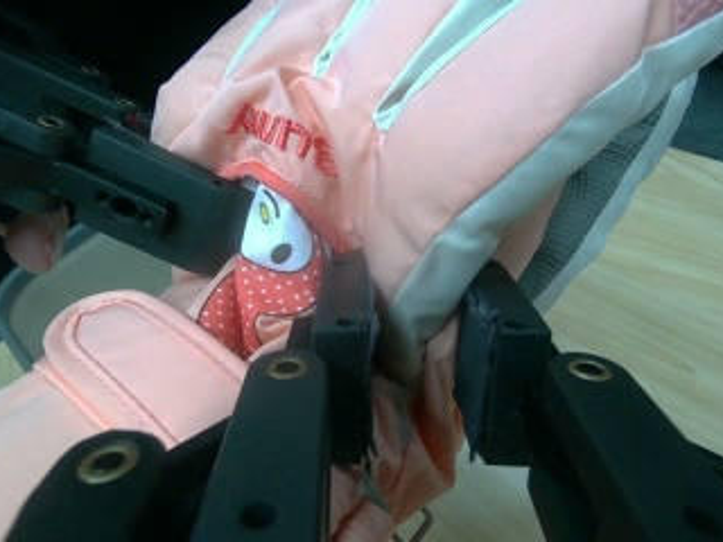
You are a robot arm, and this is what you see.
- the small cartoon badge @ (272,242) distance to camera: 9.6 cm.
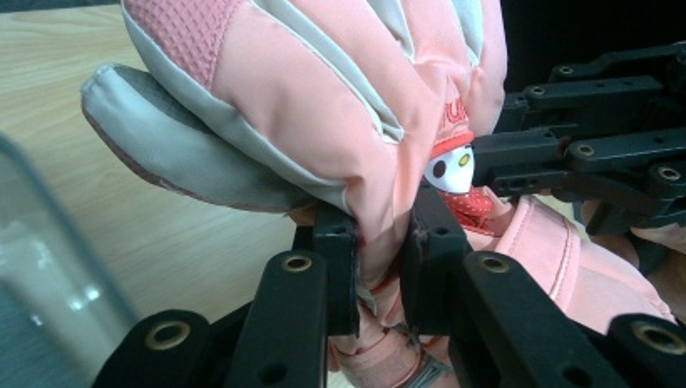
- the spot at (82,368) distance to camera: 20.8 cm.
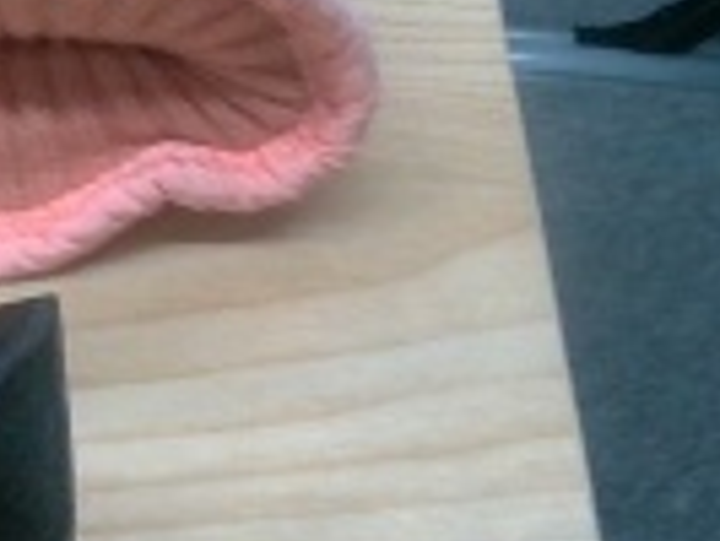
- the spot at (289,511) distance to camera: 14.4 cm.
